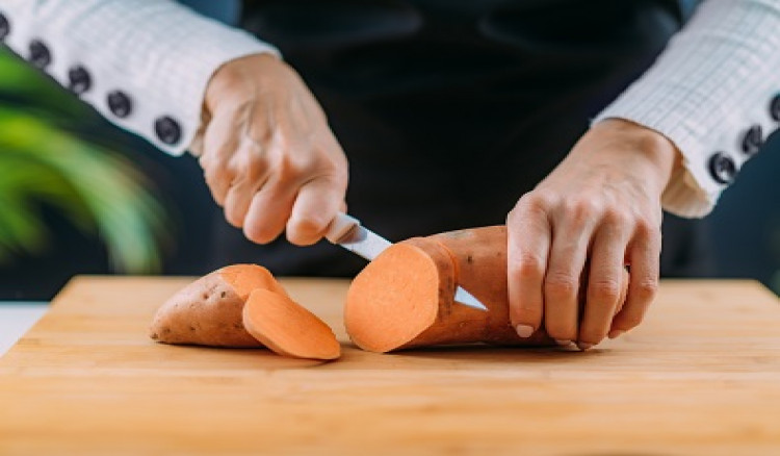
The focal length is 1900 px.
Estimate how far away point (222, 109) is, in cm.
121.8
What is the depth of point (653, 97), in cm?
122.0
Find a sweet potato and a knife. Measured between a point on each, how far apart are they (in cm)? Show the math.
Sweet potato: at (427, 295), depth ≈ 110.4 cm
Knife: at (375, 246), depth ≈ 117.5 cm
Difference across the image ≈ 4.1 cm
Depth difference = 117.5 - 110.4 = 7.1 cm
Straight-line distance = √(difference across the image² + depth difference²) = √(4.1² + 7.1²) = 8.2 cm
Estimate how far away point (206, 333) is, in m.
1.124
